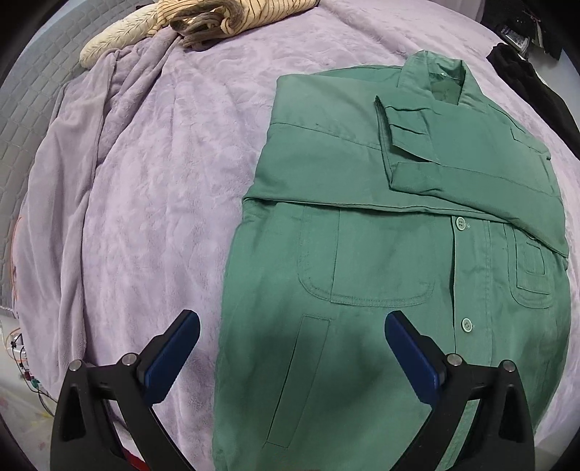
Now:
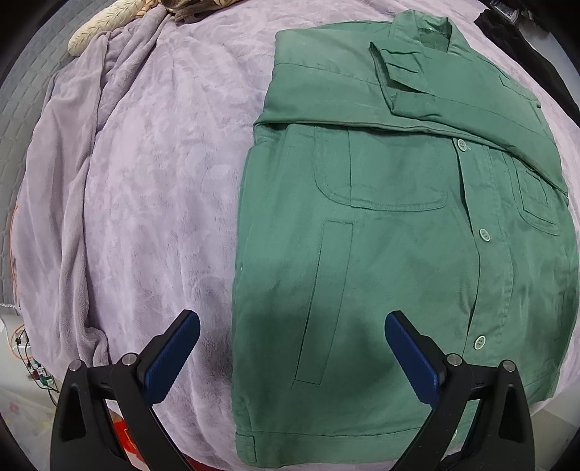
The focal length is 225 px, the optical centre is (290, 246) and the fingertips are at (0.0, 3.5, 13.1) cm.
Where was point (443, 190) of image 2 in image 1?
[430, 282]
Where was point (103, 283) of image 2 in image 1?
[99, 326]
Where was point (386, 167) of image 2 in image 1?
[373, 256]
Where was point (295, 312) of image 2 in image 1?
[269, 393]
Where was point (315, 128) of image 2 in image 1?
[305, 208]
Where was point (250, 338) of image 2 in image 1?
[229, 405]
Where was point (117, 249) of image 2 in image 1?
[113, 301]
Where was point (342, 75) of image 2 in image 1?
[341, 138]
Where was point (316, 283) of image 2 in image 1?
[289, 372]
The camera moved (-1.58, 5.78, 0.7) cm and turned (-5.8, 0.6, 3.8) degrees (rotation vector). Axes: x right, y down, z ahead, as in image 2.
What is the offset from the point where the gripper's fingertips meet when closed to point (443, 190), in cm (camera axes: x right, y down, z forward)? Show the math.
In image 1: (430, 282)
Lens distortion: too large to triangulate
Depth by eye ~ 17.1 cm
Right of the camera ~ 14.3 cm
Down from the camera ~ -5.2 cm
From the fingertips = (right, down, depth) - fingertips = (14.3, -5.2, 17.1) - (0.0, 3.5, 13.1) = (14.3, -8.7, 4.0) cm
Would the fingertips close on that exact spot? no
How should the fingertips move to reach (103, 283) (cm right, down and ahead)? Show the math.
In image 1: (99, 326)
Lens distortion: too large to triangulate
Depth by eye ~ 20.8 cm
Right of the camera ~ -23.8 cm
Down from the camera ~ 4.7 cm
From the fingertips = (right, down, depth) - fingertips = (-23.8, 4.7, 20.8) - (0.0, 3.5, 13.1) = (-23.8, 1.2, 7.7) cm
Would the fingertips close on that exact spot? no
